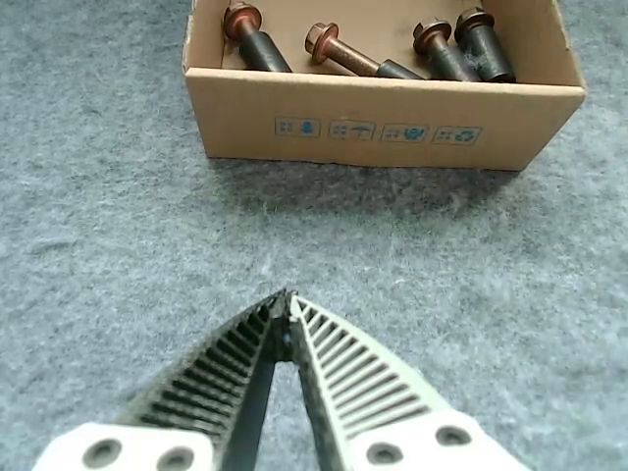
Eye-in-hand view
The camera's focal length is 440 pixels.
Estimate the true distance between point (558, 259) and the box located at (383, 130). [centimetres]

9.4

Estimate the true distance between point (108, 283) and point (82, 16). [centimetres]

16.0

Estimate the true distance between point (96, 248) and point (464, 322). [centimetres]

15.2

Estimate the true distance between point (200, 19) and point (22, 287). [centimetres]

12.9

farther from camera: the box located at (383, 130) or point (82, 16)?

point (82, 16)

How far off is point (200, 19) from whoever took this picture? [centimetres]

18.2

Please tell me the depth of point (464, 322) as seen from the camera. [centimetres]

17.7

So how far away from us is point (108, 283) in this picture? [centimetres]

17.6

